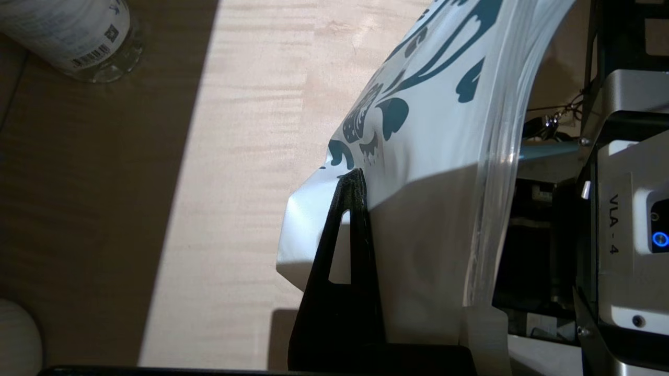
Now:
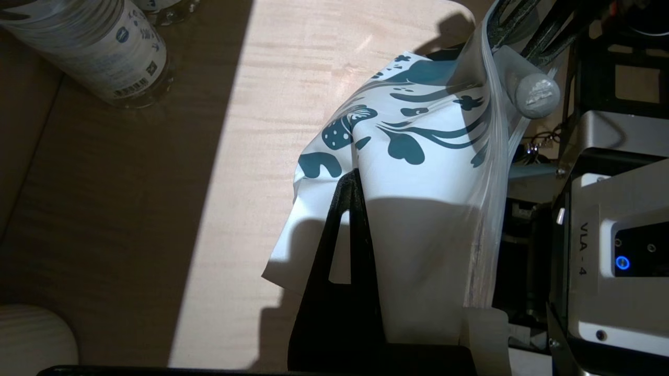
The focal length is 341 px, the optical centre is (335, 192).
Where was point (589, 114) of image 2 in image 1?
[616, 73]
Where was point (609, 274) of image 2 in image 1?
[646, 251]
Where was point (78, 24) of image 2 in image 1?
out of view
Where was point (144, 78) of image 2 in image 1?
[104, 45]
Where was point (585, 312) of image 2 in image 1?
[619, 295]
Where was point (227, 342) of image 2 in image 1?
[202, 332]
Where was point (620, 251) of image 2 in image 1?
[657, 226]
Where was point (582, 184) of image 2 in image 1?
[610, 152]
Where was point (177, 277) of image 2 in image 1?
[148, 262]
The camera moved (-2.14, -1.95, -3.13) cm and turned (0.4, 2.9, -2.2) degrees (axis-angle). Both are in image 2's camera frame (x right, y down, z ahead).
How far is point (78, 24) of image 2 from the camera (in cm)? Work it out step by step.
Match in image 1: out of view, so can't triangulate
Estimated depth ≈ 19.5 cm
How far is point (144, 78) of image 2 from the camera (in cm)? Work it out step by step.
Match in image 1: (104, 45)
Lens distortion: small
With the camera's turn undone = (104, 45) rotated by (-0.4, -2.9, 2.2) degrees = (85, 33)
Parallax in x = 85 − 144 = -59 px
Pixels from centre = 85 − 335 = -250 px
Depth = (focal length × move right − pixels from centre × move ahead) / parallax = (341 × (-2.14) − (-250) × (-3.13)) / (-59) = (-729.74 − 782.5) / (-59) = -1512.24 / (-59) = 25.6 cm
